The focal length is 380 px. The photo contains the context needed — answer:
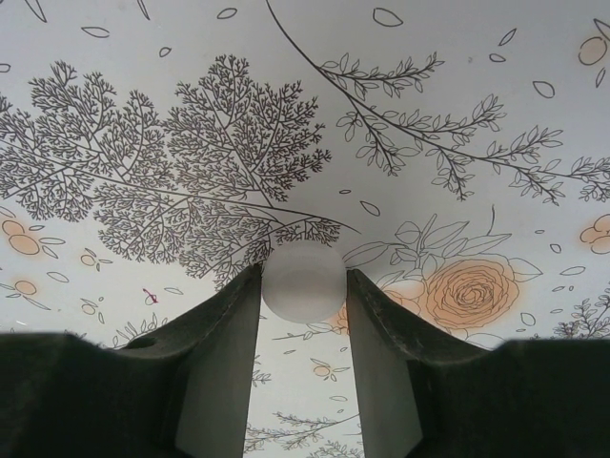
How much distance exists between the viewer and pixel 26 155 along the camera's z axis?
0.126 metres

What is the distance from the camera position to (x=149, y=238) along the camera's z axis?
0.469ft

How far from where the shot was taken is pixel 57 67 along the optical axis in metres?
0.111

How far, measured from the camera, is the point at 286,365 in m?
0.180

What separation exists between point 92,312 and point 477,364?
0.558 ft

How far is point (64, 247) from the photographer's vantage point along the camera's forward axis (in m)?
0.147

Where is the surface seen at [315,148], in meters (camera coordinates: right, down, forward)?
(0.003, -0.026, 0.122)

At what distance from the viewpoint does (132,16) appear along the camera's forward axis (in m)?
0.103

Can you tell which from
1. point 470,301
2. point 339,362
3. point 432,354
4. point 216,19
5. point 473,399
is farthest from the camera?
point 339,362

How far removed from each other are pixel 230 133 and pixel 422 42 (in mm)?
63

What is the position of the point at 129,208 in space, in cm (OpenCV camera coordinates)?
(-6.5, -0.7, 13.6)

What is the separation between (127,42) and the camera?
10.7cm

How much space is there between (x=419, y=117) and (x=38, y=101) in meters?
0.119

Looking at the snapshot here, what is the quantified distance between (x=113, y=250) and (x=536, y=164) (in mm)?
156

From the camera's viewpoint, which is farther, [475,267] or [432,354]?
[475,267]

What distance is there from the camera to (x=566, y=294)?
0.151 metres

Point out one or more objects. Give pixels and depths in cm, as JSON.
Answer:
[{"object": "small pale cap", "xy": [303, 282], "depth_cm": 13.7}]

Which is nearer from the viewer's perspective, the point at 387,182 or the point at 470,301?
the point at 387,182
